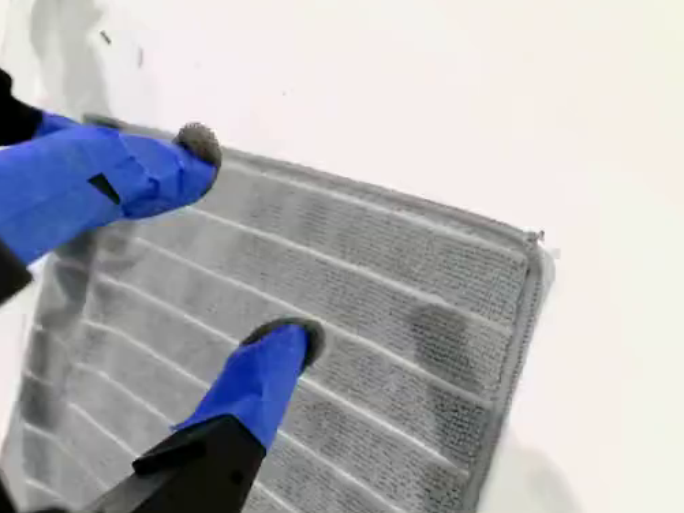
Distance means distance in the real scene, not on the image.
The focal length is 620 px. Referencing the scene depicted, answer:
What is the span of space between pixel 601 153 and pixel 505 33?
0.197ft

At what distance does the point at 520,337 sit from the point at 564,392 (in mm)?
21

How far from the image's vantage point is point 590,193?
7.73 inches

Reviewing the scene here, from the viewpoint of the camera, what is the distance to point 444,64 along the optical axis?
0.24m

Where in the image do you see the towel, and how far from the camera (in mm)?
(365,298), 241 mm

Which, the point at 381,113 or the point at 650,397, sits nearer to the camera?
the point at 650,397

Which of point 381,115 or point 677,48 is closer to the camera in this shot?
point 677,48

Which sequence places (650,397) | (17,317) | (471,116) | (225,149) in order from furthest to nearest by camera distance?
(17,317) → (225,149) → (471,116) → (650,397)

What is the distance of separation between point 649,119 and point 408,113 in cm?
8.8

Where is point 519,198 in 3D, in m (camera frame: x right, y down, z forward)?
(0.060, -0.020, 0.210)

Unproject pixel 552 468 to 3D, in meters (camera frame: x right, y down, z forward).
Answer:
(0.065, 0.066, 0.190)

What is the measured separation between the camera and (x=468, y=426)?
0.21 meters

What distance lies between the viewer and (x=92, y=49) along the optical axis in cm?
40.4

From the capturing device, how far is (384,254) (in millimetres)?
239

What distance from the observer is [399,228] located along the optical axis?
0.24m

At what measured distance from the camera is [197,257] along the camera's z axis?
303 mm

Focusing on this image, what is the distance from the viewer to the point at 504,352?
0.20 meters

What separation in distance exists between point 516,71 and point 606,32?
3.1 cm
